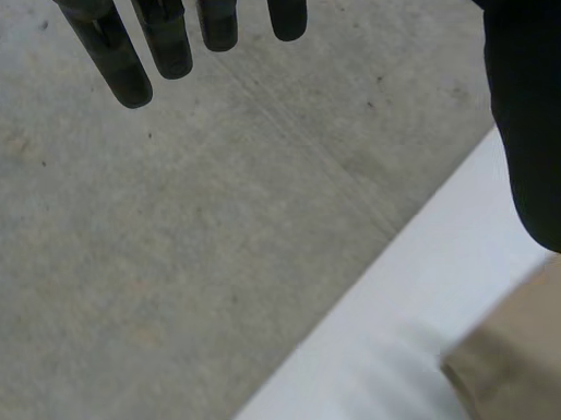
1. Please report the distance between the lens and the grey wall @ x=116, y=264.
Approx. 518 millimeters.
2. What's nearer the camera in this picture, the point at x=403, y=286 or the point at x=139, y=205?
The point at x=403, y=286.
3. How long would a straight line from the grey wall @ x=116, y=264 to the point at x=403, y=286 be?
Approx. 332 millimeters.
4. Need depth of the point at x=122, y=348 from the camera.
Approx. 518 millimeters.
5. Estimate the camera's range to the point at x=68, y=85.
Approx. 509 millimeters.
